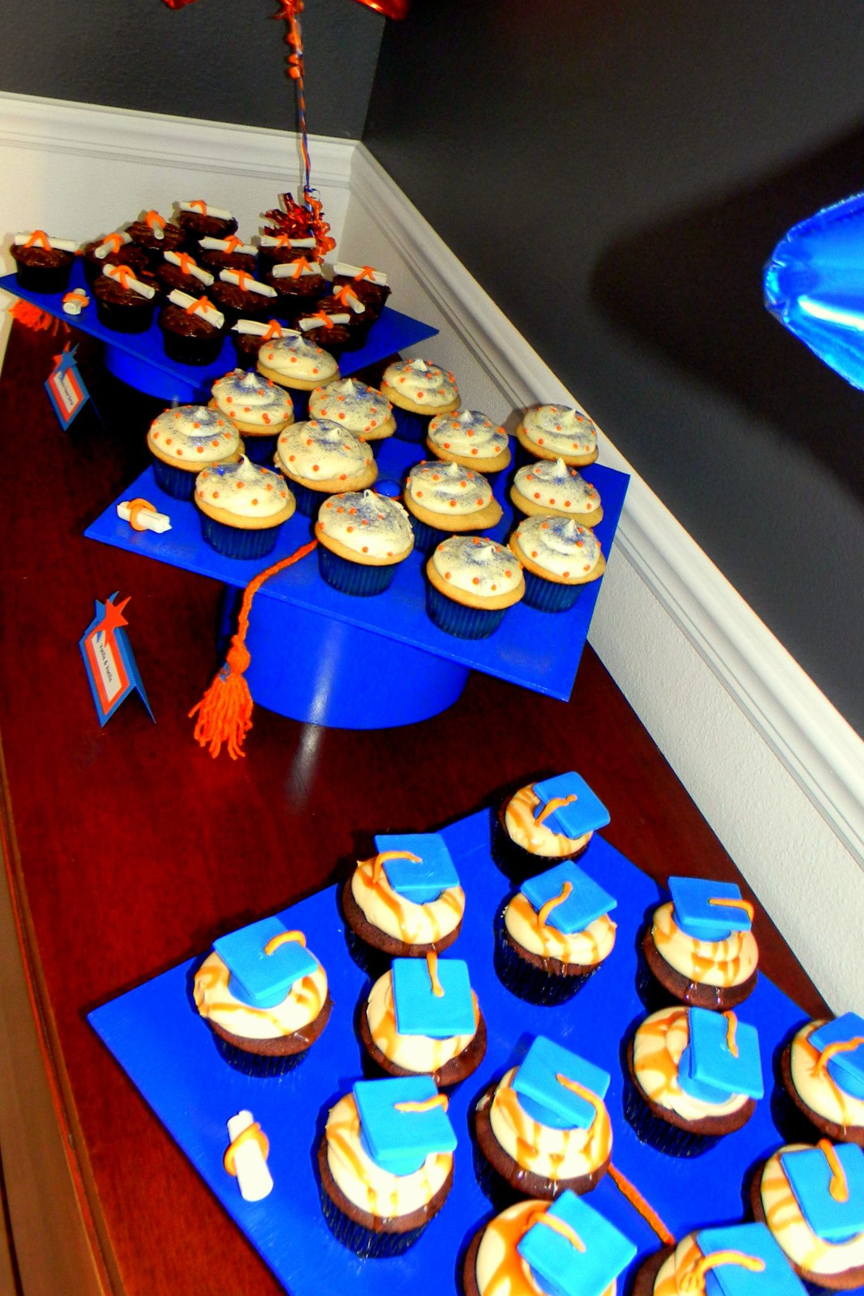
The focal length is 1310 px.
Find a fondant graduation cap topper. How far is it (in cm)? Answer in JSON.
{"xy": [403, 1121], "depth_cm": 60.9}
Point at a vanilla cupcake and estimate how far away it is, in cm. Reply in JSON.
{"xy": [472, 586], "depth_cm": 82.0}
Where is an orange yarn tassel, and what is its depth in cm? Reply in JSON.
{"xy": [231, 681], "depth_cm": 84.4}
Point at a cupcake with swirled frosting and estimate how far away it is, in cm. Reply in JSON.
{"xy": [362, 541], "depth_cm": 82.0}
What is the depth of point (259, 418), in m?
0.945
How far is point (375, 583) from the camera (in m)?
0.846
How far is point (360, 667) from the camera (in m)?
0.880
